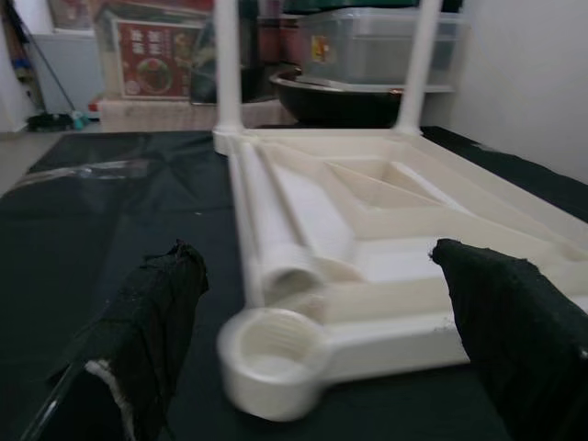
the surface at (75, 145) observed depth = 62 cm
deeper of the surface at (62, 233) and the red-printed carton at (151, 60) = The red-printed carton at (151, 60)
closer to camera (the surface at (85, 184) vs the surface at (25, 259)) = The surface at (25, 259)
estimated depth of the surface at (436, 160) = 49 cm
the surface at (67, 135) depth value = 67 cm
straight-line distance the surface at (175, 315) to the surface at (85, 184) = 47 cm
